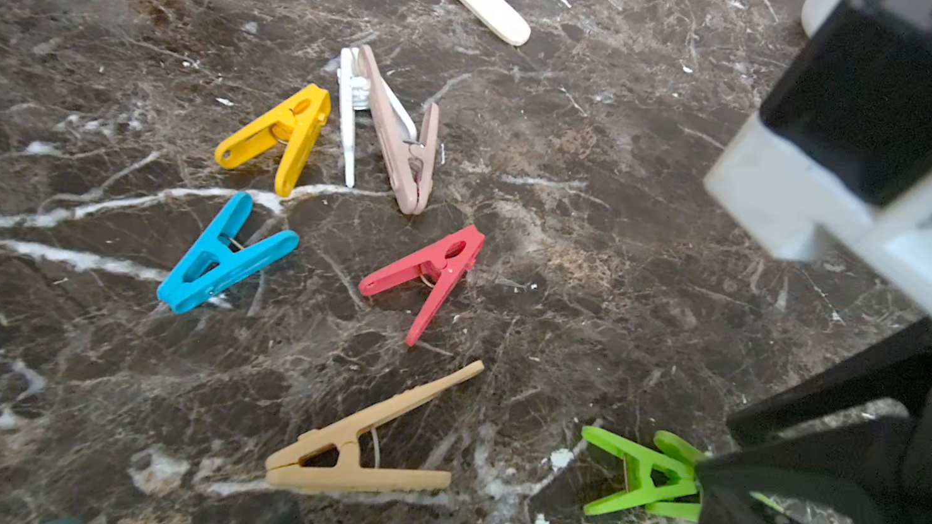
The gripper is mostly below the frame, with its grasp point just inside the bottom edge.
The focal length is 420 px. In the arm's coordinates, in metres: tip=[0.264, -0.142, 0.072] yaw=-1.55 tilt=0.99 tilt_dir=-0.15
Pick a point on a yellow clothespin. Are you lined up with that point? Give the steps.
Yellow clothespin: at (294, 123)
Going straight down, the gripper lands at: (450, 517)
Gap right in the image ≈ -0.081 m
Gap up in the image ≈ 0.146 m
Image right, in the arm's axes = (cos(yaw), sin(yaw)) = (cos(-1.55), sin(-1.55)) = (0.021, -1.000)
Image up, in the arm's axes = (-sin(yaw), cos(yaw)) = (1.000, 0.021)
Move = gap right * image right + gap up * image up = -0.081 * (0.021, -1.000) + 0.146 * (1.000, 0.021) = (0.144, 0.084) m
Goal = tip + move = (0.264, -0.142) + (0.144, 0.084) = (0.408, -0.058) m
Distance to move = sqrt(0.144^2 + 0.084^2) = 0.167 m
Lined up (within 0.02 m)? 0.167 >= 0.02, so no
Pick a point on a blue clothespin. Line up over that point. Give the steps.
Blue clothespin: at (214, 267)
Going straight down, the gripper lands at: (450, 517)
Gap right in the image ≈ -0.098 m
Gap up in the image ≈ 0.081 m
Image right, in the arm's axes = (cos(yaw), sin(yaw)) = (cos(-1.55), sin(-1.55)) = (0.021, -1.000)
Image up, in the arm's axes = (-sin(yaw), cos(yaw)) = (1.000, 0.021)
Move = gap right * image right + gap up * image up = -0.098 * (0.021, -1.000) + 0.081 * (1.000, 0.021) = (0.079, 0.100) m
Goal = tip + move = (0.264, -0.142) + (0.079, 0.100) = (0.343, -0.042) m
Distance to move = sqrt(0.079^2 + 0.100^2) = 0.127 m
Lined up before the move (within 0.02 m)? 0.127 >= 0.02, so no
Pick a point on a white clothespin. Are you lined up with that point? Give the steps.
White clothespin: at (353, 84)
Going straight down, the gripper lands at: (450, 517)
Gap right in the image ≈ -0.059 m
Gap up in the image ≈ 0.172 m
Image right, in the arm's axes = (cos(yaw), sin(yaw)) = (cos(-1.55), sin(-1.55)) = (0.021, -1.000)
Image up, in the arm's axes = (-sin(yaw), cos(yaw)) = (1.000, 0.021)
Move = gap right * image right + gap up * image up = -0.059 * (0.021, -1.000) + 0.172 * (1.000, 0.021) = (0.171, 0.063) m
Goal = tip + move = (0.264, -0.142) + (0.171, 0.063) = (0.435, -0.079) m
Distance to move = sqrt(0.171^2 + 0.063^2) = 0.182 m
Lined up (within 0.02 m)? 0.182 >= 0.02, so no
